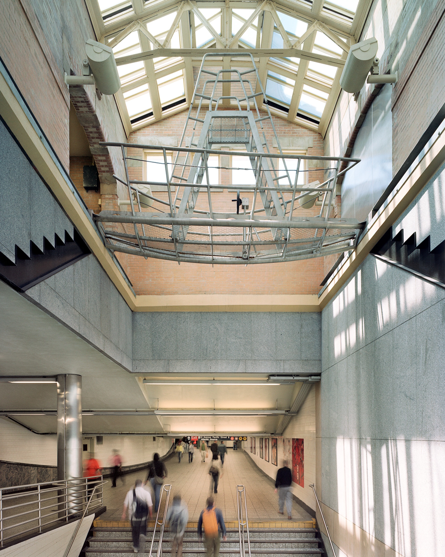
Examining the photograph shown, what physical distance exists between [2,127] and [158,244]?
4.53 meters

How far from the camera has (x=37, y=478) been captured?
1683 centimetres

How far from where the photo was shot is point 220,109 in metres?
15.8

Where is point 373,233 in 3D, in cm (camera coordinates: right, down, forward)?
(243, -73, 742)

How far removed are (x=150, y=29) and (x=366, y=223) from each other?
734cm

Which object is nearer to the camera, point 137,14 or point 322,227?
point 322,227

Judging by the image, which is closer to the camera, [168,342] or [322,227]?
[322,227]

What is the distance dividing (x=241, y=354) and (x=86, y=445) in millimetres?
11830

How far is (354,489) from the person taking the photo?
8.42 m

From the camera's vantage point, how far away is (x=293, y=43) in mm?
10961

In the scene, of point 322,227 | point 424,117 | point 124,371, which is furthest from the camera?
point 124,371

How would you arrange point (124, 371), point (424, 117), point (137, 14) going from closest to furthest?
point (424, 117), point (137, 14), point (124, 371)

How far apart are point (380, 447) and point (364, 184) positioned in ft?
17.1

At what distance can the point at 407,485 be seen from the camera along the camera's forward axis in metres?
5.75

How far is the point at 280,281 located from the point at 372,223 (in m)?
5.95

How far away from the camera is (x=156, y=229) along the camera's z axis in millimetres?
9156

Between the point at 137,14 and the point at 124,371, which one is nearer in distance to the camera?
the point at 137,14

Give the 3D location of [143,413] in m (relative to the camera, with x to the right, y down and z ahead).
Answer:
(-2.82, 4.79, 16.36)

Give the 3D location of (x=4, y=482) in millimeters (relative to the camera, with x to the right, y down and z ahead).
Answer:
(-6902, 6465, 14609)

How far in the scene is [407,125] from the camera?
283 inches

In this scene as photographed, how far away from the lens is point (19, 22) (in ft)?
18.7

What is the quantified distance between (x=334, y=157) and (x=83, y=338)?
16.9 feet

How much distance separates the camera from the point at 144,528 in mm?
9547
